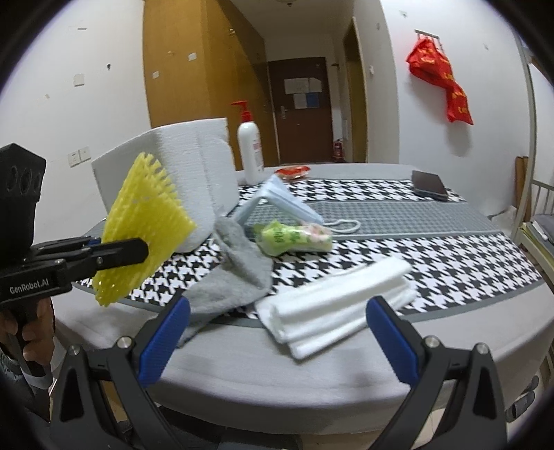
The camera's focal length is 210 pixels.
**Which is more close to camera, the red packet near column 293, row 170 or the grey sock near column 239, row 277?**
The grey sock

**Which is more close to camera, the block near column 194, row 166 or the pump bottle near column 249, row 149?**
The block

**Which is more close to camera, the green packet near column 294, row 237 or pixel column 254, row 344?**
Pixel column 254, row 344

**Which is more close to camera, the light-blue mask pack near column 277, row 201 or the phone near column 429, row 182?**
The light-blue mask pack

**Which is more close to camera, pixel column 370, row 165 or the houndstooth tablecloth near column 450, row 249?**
The houndstooth tablecloth near column 450, row 249

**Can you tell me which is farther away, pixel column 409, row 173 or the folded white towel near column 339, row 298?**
Pixel column 409, row 173

